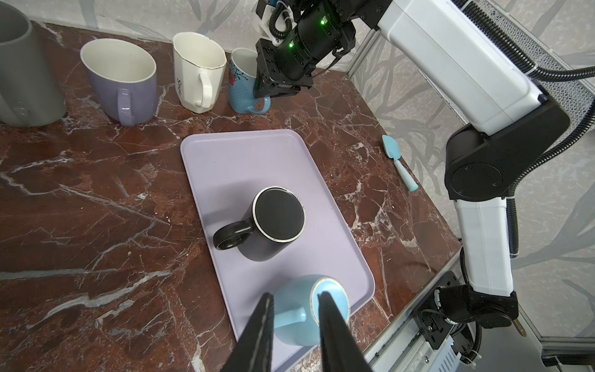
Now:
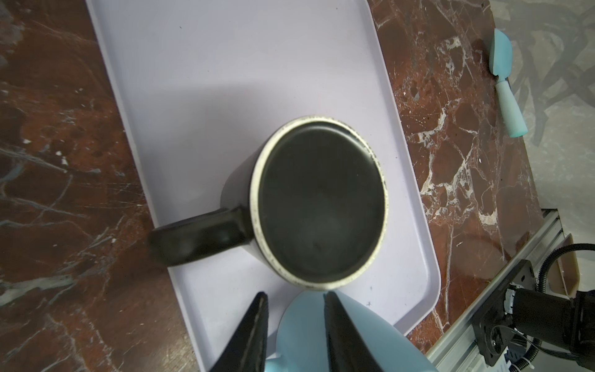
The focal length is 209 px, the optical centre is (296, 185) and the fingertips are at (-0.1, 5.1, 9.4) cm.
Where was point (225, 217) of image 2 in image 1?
[244, 221]
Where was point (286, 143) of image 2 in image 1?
[262, 195]
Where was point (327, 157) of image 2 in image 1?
[278, 199]
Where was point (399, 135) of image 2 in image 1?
[330, 196]
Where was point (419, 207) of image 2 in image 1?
[350, 235]
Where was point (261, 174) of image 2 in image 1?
[255, 207]
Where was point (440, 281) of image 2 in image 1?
[374, 280]
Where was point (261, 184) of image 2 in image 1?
[256, 209]
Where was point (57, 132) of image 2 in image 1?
[166, 209]
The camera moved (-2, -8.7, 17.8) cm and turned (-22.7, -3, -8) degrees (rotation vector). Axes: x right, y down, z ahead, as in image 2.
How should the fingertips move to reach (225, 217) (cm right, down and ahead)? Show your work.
In image 1: (244, 221)
Lens distortion: small
With the camera's turn undone = (244, 221) rotated by (22.7, 3, 8) degrees = (256, 130)
Parallax in y = 130 − 217 = -87 px
Pixels from centre = 130 − 185 = -55 px
Depth = (focal length × move down − pixels from centre × move ahead) ÷ parallax = (209 × (-8.7) − (-55) × 17.8) ÷ (-87) = (-1818.3 − (-979)) ÷ (-87) = -839.3 ÷ (-87) = 9.6 cm
Right of the camera = (x − centre x) × depth ÷ focal length = (225 − 296) × 9.6 ÷ 209 = -3.3 cm
Down from the camera = (y − centre y) × depth ÷ focal length = (217 − 185) × 9.6 ÷ 209 = 1.5 cm
Offset = (right, down, depth) − fingertips = (-3.3, 1.5, 9.6) − (-0.1, 5.1, 9.4) = (-3.2, -3.6, 0.2) cm
Between the fingers? no
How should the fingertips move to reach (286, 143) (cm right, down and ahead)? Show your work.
In image 1: (262, 195)
Lens distortion: small, but non-square pixels can throw off triangulation
Depth ≈ 9.7 cm
Right of the camera ≈ -0.4 cm
Down from the camera ≈ -1.8 cm
Offset = (right, down, depth) − fingertips = (-0.4, -1.8, 9.7) − (-0.1, 5.1, 9.4) = (-0.3, -6.9, 0.3) cm
Between the fingers? no
